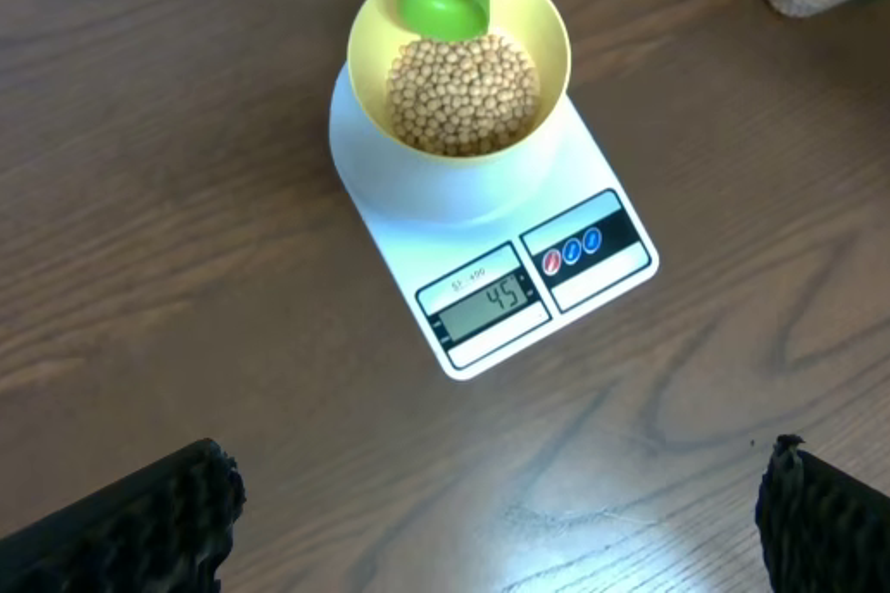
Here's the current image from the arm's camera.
left or right from the fingertips to the scale at 613,255 - Right
the display at 487,297 lateral displacement relative to the gripper - Left: 1 cm
axial distance tip to the scale at 613,255 - 25 cm
TCP approach distance the display at 487,297 - 23 cm
